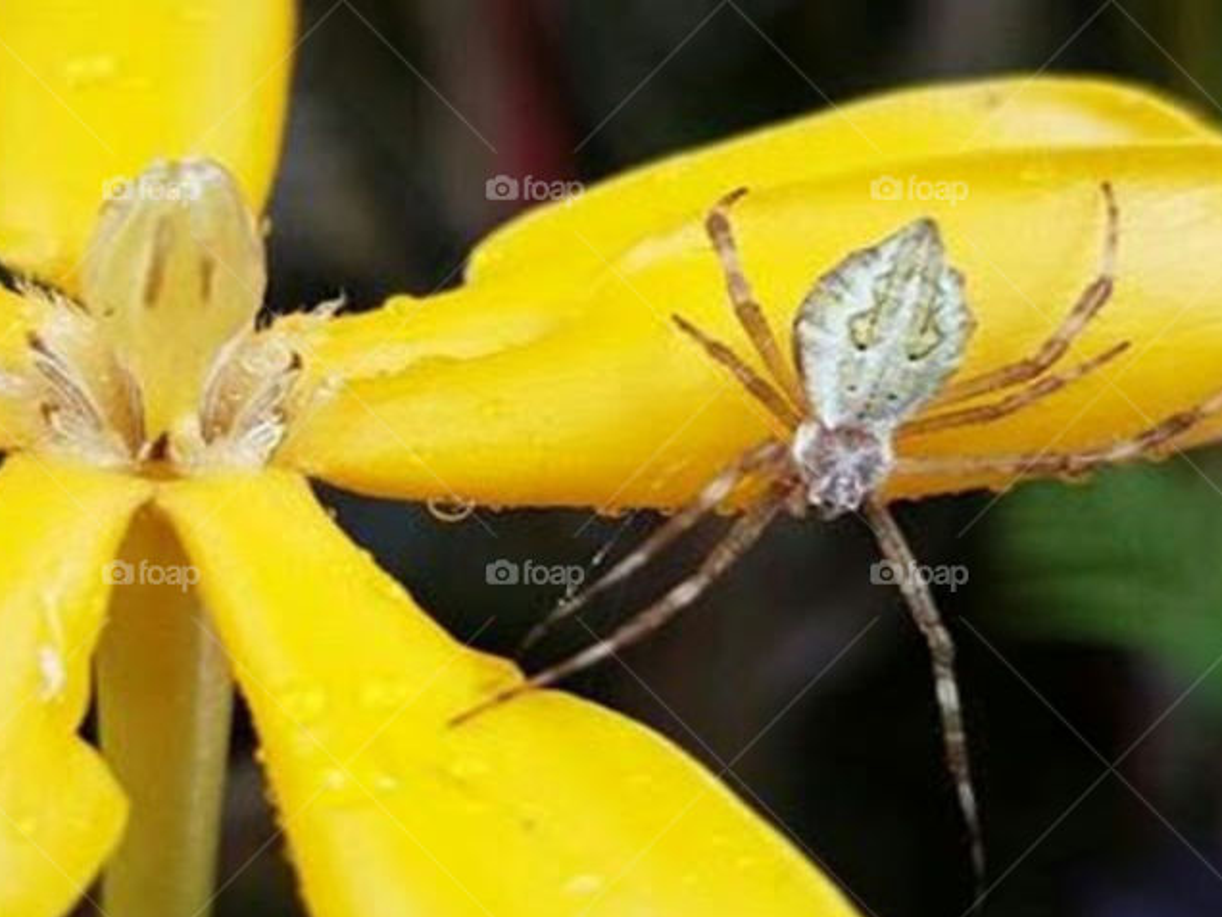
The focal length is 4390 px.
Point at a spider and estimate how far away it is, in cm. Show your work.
Location: (863, 420)
Endpoints: (460, 719), (1117, 258)
Span in the image = √((1117 − 460)² + (719 − 258)²) = 803 px
Real span ≈ 3.4 cm
Depth = focal length × real span ÷ span in the image = 4390 × 3.4 ÷ 803 = 18.6 cm
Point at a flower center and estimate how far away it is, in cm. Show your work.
Location: (160, 333)
Endpoints: (133, 464), (202, 160)
Span in the image = √((202 − 133)² + (464 − 160)²) = 312 px
Real span ≈ 1.3 cm
Depth = focal length × real span ÷ span in the image = 4390 × 1.3 ÷ 312 = 18.3 cm
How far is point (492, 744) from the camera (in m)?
0.17
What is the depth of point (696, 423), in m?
0.19
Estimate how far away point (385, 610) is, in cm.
17.5
